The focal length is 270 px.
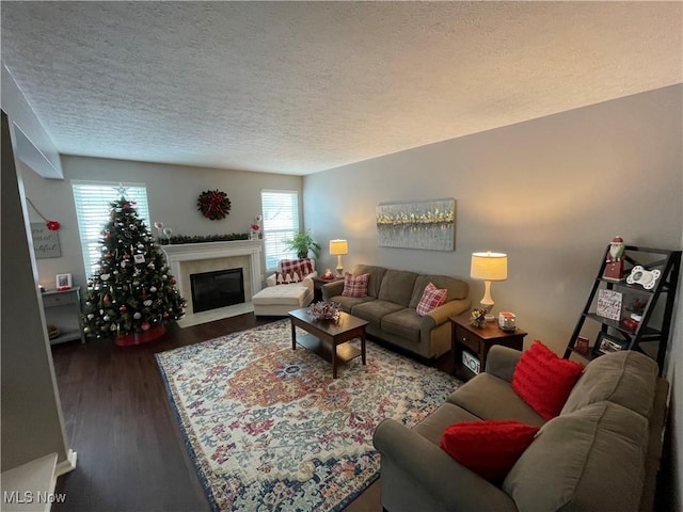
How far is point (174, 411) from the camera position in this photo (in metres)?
2.35

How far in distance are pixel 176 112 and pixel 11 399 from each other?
88.5 inches

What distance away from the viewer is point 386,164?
4133mm

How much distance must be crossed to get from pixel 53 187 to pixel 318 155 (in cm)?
350

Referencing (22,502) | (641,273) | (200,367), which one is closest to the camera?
(22,502)

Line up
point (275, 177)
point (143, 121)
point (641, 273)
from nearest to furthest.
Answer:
1. point (641, 273)
2. point (143, 121)
3. point (275, 177)

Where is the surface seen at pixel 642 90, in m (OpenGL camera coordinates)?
(2.26, 1.24, -2.05)

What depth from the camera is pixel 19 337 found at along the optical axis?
164 centimetres

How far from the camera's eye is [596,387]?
123 centimetres

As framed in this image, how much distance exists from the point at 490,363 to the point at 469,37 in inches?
81.8

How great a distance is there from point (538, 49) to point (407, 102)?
90 cm

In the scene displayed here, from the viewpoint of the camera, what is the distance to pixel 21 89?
1.81 metres

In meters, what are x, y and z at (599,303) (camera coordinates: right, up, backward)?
(2.08, -0.38, -2.21)

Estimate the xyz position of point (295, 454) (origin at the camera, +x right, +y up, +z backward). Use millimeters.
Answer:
(-318, -1364, -1879)

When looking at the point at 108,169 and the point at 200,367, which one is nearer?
the point at 200,367

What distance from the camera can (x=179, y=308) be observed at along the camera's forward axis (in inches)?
154

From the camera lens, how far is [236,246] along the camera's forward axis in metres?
4.98

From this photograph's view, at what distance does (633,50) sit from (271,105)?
231 cm

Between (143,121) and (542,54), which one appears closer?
(542,54)

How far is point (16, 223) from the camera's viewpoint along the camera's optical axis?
5.17 feet

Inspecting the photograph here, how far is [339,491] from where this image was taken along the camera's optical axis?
162 centimetres

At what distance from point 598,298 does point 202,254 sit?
508 centimetres
